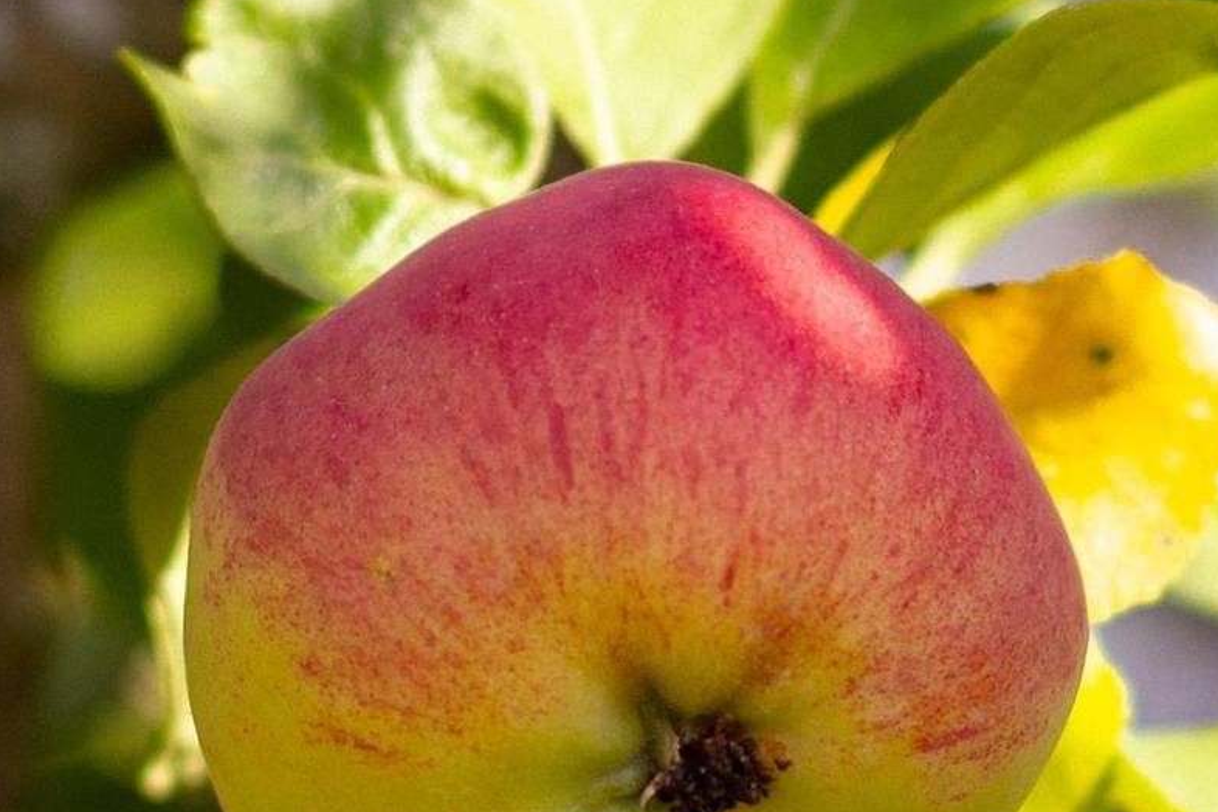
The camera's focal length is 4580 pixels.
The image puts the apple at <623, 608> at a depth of 30 cm.
